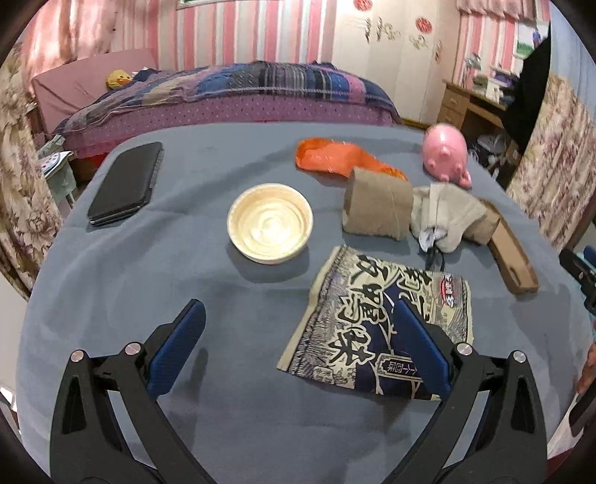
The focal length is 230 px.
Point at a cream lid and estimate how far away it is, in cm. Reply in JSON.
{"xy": [270, 222], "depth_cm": 16.8}
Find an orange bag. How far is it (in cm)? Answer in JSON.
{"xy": [335, 158], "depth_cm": 25.4}
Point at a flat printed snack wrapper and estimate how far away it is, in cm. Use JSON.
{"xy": [387, 316], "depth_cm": 11.9}
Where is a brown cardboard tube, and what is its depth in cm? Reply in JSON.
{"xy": [376, 203], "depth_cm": 17.5}
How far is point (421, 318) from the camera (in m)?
0.087
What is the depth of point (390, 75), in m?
1.931
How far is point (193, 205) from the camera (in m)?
0.197
